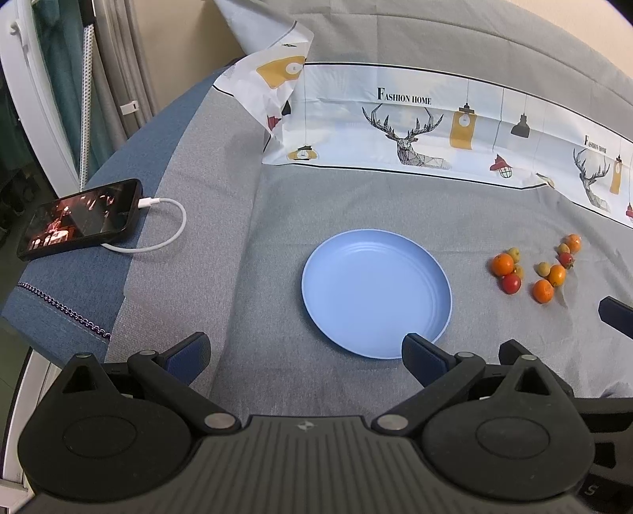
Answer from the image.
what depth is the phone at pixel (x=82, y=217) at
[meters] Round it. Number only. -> 0.22
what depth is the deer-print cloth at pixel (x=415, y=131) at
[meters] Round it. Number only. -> 0.60
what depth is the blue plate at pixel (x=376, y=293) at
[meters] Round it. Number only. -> 0.37
